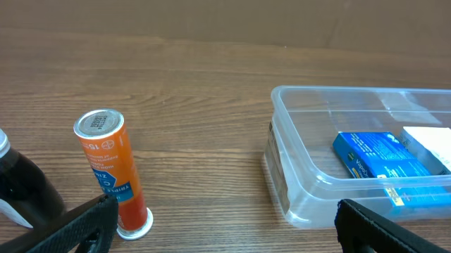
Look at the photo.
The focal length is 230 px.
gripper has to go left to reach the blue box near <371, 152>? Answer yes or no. No
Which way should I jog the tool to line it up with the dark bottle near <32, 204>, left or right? Left
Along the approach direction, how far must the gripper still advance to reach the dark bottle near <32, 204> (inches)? About 2.4 inches
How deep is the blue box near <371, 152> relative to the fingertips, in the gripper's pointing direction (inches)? About 6.7 inches
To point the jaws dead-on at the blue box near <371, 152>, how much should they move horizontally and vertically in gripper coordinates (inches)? Right by 7.1 inches, down by 3.2 inches
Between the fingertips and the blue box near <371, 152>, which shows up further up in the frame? The blue box near <371, 152>
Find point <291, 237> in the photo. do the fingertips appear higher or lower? Higher
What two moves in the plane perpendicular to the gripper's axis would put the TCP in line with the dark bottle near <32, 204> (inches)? Left by 6.0 inches, down by 2.4 inches
